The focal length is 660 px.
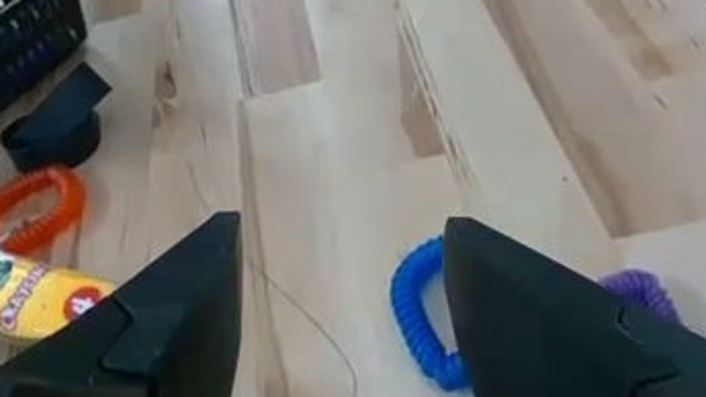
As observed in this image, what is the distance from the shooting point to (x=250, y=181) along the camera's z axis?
29.1 cm

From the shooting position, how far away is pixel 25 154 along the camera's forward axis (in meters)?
0.31

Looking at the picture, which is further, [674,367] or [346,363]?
[346,363]

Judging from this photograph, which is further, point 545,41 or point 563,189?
point 545,41

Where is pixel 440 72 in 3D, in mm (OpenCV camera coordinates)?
(40, -59, 313)

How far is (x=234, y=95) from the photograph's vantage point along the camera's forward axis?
328mm

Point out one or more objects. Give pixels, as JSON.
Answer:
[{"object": "blue band", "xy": [418, 310]}]

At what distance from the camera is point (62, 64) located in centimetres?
36.9

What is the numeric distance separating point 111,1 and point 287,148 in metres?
0.19

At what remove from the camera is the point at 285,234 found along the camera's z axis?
271mm

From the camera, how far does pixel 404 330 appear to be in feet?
0.76

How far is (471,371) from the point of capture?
0.330 ft

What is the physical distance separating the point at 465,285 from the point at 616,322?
29 mm

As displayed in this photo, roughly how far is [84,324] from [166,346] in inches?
0.42

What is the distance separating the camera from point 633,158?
26.7 centimetres

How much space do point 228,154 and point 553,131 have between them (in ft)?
0.47

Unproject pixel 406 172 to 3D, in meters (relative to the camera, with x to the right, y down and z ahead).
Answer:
(0.021, -0.011, 0.280)

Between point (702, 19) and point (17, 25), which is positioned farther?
point (17, 25)
